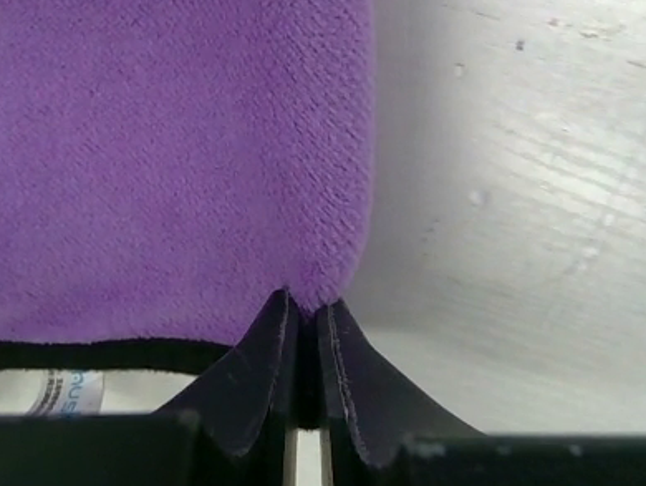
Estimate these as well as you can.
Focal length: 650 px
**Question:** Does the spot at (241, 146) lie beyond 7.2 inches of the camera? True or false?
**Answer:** False

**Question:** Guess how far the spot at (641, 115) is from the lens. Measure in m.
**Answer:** Around 0.146 metres

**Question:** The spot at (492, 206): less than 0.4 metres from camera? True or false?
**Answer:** True

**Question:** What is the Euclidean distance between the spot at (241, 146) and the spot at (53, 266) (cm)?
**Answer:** Around 6.3 centimetres

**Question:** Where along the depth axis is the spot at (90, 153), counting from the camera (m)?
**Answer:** Around 0.153 metres

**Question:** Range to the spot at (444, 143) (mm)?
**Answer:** Around 156 millimetres

